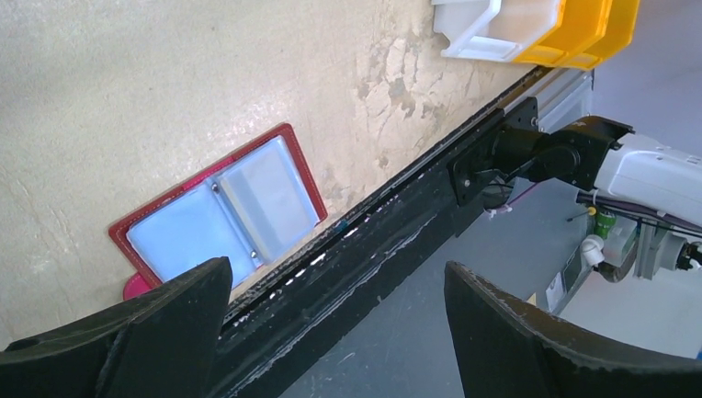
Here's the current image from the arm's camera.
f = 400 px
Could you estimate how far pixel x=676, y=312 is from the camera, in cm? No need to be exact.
About 236 cm.
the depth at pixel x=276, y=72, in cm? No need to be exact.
About 32 cm.
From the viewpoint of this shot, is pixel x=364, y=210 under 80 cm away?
Yes.
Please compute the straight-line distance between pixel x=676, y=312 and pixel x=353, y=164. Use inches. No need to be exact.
About 114 in.
